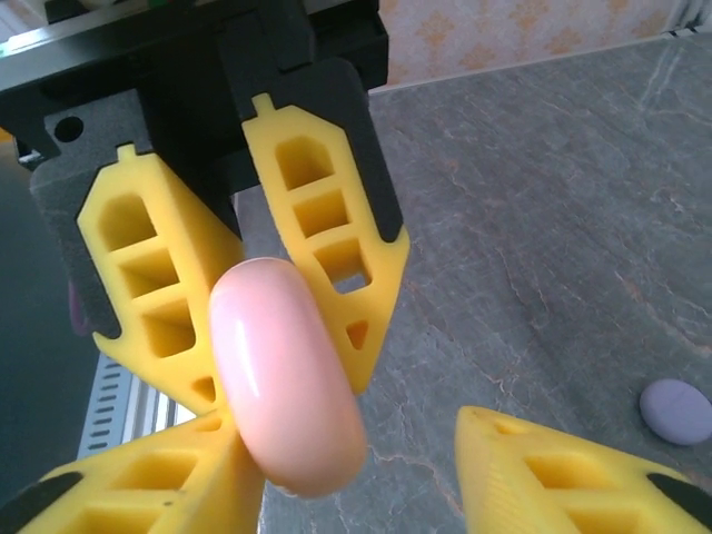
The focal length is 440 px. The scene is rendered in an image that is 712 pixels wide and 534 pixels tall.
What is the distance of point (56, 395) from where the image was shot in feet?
1.405

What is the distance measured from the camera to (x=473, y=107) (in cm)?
59.5

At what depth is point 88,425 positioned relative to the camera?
0.404m

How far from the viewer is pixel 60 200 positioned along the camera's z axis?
0.287 ft

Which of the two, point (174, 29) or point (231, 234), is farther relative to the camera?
point (231, 234)

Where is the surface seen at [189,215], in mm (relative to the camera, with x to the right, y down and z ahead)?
(-38, -11, 95)

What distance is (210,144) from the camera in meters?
0.126

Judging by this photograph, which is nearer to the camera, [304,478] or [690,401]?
[304,478]

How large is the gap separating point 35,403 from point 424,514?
387 mm

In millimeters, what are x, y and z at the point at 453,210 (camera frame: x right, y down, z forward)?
(106, -60, 496)

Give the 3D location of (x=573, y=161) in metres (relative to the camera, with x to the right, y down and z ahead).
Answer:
(0.254, -0.121, 0.516)

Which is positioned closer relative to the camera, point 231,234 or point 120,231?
point 120,231

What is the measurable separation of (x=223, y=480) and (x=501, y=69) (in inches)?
27.22

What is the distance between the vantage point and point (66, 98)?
96 millimetres

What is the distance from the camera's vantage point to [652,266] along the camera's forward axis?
42.6 cm

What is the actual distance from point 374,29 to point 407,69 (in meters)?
0.645

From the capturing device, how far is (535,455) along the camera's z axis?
0.228 feet

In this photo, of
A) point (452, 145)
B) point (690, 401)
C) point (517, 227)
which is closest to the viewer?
point (690, 401)

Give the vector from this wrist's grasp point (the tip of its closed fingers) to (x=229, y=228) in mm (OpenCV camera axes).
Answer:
(-38, -45, 32)

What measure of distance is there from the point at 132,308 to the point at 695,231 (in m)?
0.528

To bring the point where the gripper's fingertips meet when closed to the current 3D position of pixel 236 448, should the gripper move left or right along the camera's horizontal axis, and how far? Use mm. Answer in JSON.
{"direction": "left", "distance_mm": 22}

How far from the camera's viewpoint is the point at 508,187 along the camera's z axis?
505mm

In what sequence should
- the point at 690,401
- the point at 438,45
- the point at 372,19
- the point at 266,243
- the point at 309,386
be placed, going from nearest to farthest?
the point at 309,386 → the point at 372,19 → the point at 690,401 → the point at 266,243 → the point at 438,45

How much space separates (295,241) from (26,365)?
505 millimetres

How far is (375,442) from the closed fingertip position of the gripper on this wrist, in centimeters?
29.6

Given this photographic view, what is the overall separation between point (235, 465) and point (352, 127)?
0.224 feet

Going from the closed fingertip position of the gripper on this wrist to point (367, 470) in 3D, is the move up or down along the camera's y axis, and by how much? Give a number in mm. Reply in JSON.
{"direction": "down", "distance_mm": 134}
